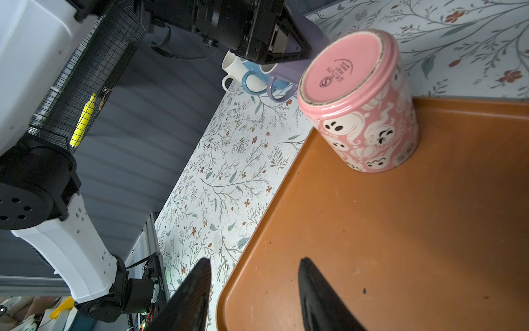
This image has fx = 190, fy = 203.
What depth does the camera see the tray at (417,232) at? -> 17.2cm.
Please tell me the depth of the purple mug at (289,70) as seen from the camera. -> Its depth is about 27.5cm.
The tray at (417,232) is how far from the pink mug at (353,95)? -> It comes to 13.7cm.
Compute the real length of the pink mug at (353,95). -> I'd say 13.6cm.
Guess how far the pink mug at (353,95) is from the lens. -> 14.0cm or so.
